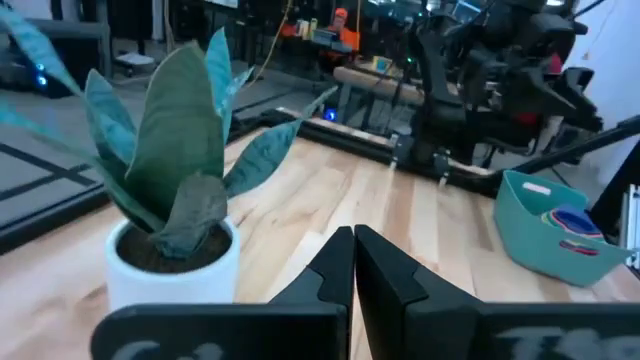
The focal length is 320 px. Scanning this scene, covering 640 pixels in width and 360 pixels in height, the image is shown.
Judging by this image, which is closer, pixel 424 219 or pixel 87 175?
pixel 424 219

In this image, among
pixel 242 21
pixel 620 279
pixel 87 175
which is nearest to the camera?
pixel 620 279

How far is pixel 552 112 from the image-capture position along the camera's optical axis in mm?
399

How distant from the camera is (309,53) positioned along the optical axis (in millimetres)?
3524

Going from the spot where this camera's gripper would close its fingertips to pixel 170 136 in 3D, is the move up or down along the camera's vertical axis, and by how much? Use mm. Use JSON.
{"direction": "up", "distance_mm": 41}

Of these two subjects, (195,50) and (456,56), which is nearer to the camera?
(195,50)

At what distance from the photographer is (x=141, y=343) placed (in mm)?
37

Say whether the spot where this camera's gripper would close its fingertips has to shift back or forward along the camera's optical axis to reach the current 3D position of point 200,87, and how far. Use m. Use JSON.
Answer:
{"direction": "forward", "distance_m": 0.018}

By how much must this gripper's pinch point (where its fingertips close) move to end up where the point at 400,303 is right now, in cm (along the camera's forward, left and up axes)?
(-4.7, -0.5, -0.4)

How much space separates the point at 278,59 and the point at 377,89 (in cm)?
208.9

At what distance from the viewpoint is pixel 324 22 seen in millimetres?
3436

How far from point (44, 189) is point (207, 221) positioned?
6.284 feet

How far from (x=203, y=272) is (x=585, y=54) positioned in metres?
4.72

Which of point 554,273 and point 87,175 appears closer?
point 554,273

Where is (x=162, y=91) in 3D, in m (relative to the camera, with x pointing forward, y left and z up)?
(0.127, 0.063, 0.036)

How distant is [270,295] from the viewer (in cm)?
31.6

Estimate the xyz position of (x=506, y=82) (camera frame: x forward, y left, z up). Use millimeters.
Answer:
(429, -245, 135)

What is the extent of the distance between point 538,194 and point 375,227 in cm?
34.9

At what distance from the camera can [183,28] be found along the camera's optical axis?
4062mm

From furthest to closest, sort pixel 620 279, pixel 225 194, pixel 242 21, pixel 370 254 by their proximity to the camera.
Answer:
pixel 242 21 → pixel 620 279 → pixel 225 194 → pixel 370 254

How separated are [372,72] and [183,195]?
205.2 cm

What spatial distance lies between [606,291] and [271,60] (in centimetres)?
375.8

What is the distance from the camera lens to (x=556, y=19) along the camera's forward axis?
0.42 m

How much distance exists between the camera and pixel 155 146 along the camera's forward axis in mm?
154

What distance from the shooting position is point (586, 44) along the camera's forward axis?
3544 millimetres

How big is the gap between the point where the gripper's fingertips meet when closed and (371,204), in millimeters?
423

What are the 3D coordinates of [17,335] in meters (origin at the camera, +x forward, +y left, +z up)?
(0.233, 0.222, -0.110)
